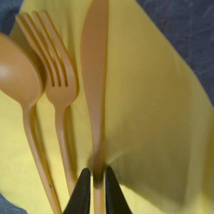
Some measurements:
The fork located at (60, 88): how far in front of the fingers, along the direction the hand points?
1.5 centimeters.
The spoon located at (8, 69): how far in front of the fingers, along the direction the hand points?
1.4 centimeters.
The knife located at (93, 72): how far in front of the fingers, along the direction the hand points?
0.9 centimeters.
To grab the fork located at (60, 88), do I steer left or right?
Left.
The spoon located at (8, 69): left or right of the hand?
Left.
